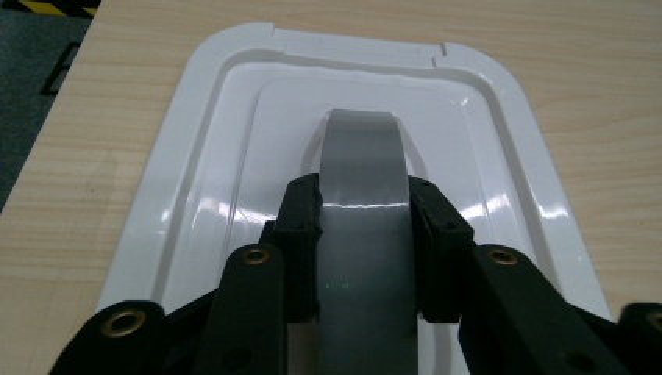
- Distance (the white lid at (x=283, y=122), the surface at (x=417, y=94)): 2.9 inches
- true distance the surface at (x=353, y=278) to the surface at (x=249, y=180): 3.1 inches
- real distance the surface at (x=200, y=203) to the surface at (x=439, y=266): 3.9 inches
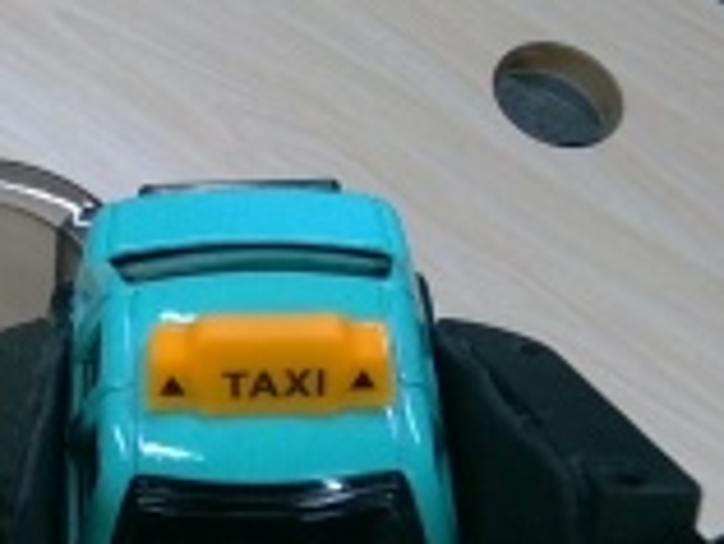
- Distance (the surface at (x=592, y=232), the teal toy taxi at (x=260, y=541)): 12.2 inches
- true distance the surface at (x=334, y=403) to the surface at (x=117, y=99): 11.7 inches
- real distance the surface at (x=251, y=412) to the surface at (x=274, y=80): 12.1 inches
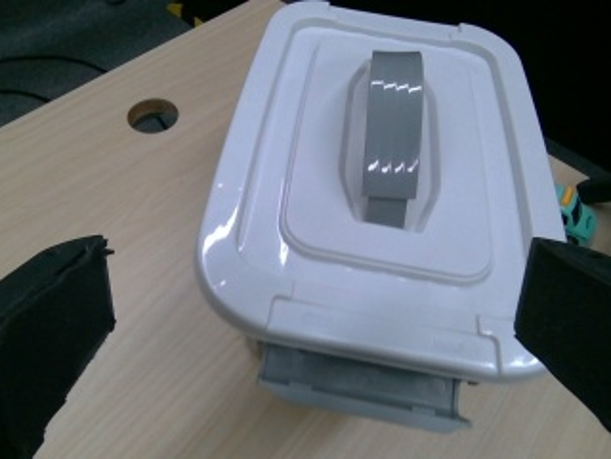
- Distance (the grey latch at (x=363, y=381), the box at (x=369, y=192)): 3.4 inches
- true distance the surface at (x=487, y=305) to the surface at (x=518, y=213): 2.3 inches
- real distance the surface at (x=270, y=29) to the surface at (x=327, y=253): 6.4 inches
